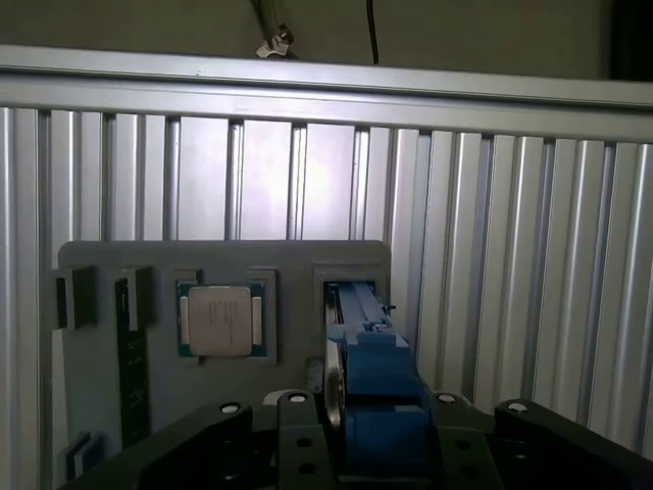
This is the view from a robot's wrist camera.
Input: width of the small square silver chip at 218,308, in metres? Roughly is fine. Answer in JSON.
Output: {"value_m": 0.04}
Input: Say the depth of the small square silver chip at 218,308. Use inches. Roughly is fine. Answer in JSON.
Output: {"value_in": 9}
